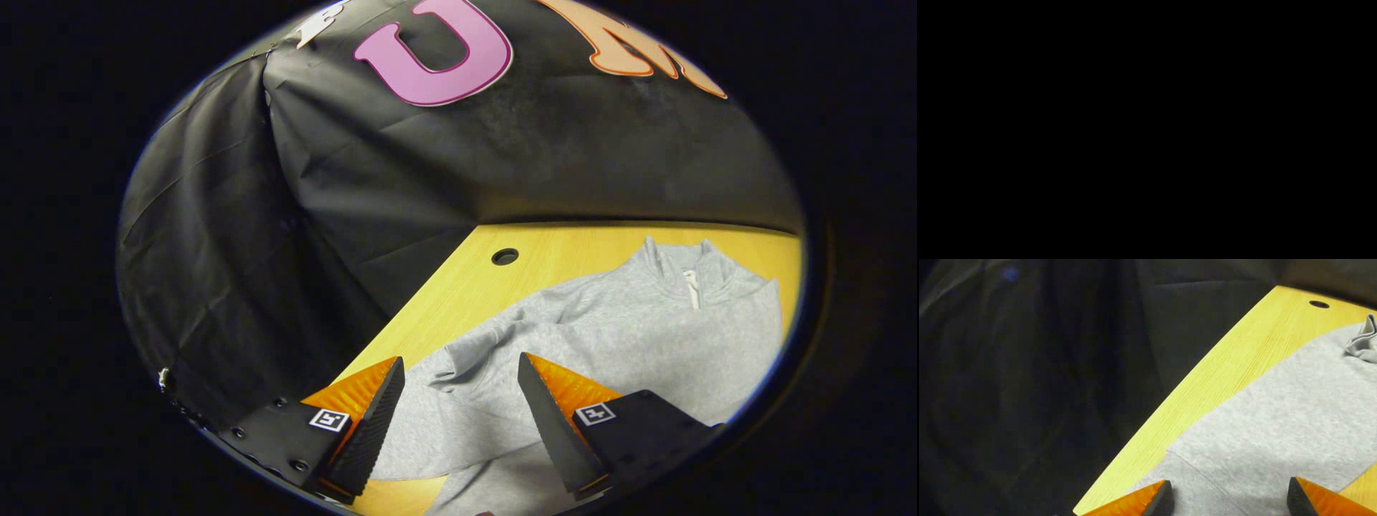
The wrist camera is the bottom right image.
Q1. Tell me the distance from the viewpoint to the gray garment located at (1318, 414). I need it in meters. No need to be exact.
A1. 0.17m

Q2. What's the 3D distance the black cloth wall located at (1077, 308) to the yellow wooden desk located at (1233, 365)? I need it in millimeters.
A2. 357mm

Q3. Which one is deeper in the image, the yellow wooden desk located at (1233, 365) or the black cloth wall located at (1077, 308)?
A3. The black cloth wall

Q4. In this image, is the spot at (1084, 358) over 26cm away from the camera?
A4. Yep

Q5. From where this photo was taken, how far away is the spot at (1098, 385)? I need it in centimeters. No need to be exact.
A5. 57cm

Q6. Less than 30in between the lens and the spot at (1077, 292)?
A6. Yep

